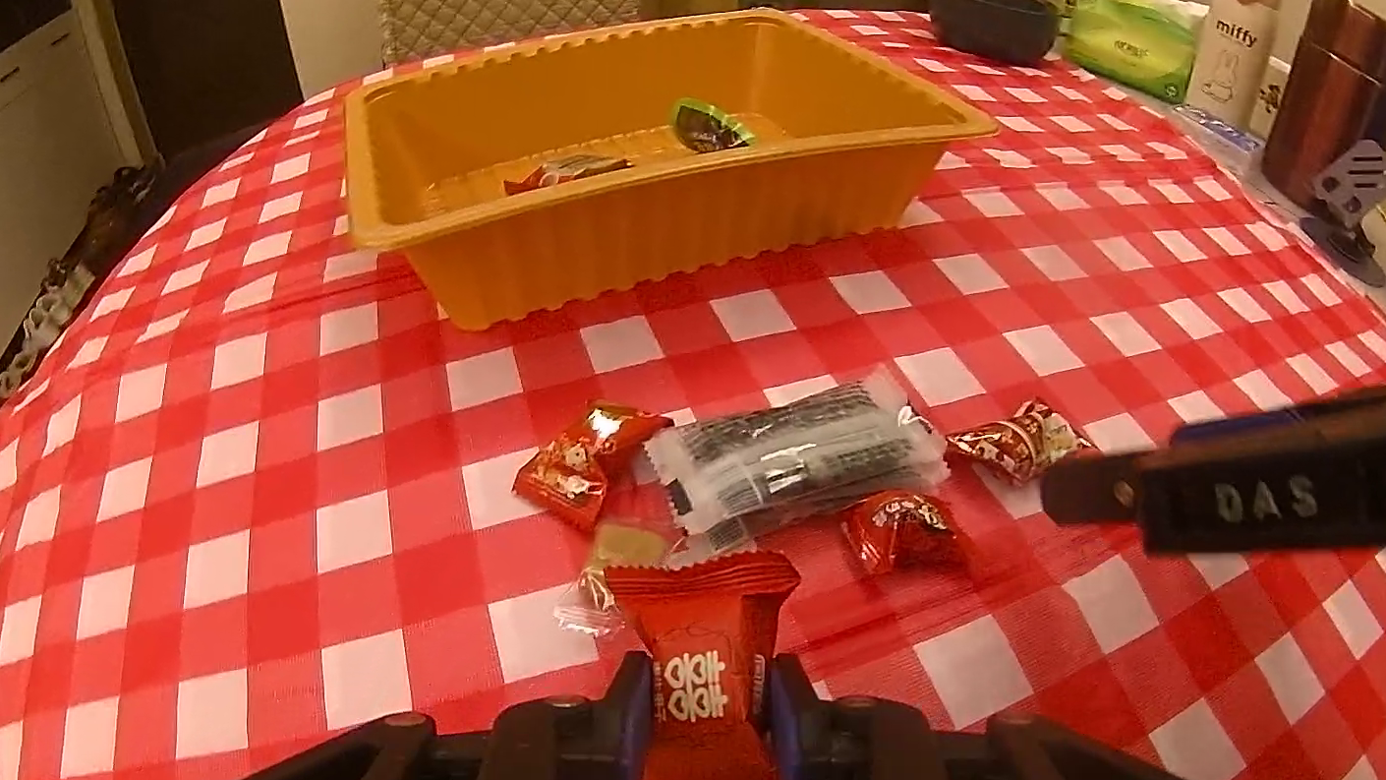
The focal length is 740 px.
Question: If you rotated the image a half turn, which side of the red wrapper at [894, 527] would the green packet at [1134, 38] be on, right or left?
Answer: left

Question: If the red wrapper tows the green packet at [1134, 38] behind it, which way is the pair heading in the image, right or left?
Answer: left

Question: Would the red snack packet at [703, 621] have a bigger row number than the green packet at [1134, 38] in an image array where row 0 is the top?
Answer: yes

